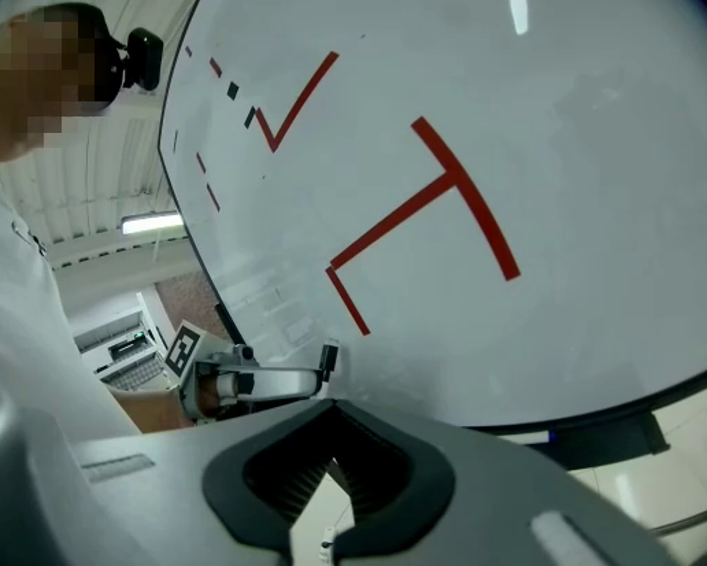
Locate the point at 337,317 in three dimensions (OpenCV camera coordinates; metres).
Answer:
(-0.018, 0.038, 0.229)

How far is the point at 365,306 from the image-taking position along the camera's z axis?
0.660ft

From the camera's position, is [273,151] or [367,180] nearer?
[367,180]

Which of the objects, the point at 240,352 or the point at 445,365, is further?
the point at 240,352

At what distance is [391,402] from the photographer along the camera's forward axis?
228 millimetres

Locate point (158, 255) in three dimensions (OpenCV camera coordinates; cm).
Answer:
(-275.8, -43.4, 223.2)

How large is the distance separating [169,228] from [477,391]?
3.39m

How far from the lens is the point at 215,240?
0.35 metres

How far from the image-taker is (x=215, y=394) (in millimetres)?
173

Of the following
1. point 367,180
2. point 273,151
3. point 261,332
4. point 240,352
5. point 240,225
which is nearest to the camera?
point 367,180

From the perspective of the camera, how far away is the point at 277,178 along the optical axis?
0.685ft

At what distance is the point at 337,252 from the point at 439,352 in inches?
5.17

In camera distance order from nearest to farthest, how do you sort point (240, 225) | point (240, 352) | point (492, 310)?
point (492, 310), point (240, 352), point (240, 225)

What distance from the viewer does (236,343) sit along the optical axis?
44.1cm

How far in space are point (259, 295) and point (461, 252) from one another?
0.29 m

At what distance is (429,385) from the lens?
0.19 m

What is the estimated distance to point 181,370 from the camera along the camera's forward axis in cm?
16.6

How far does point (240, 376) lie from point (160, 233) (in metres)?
3.27

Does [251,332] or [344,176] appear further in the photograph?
[251,332]

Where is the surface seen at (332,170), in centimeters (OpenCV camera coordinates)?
(-1.7, -9.9, 17.0)

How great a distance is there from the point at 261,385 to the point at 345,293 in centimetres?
12.3

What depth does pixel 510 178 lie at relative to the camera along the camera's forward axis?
105 millimetres

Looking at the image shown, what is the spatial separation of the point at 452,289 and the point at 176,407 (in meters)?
0.33
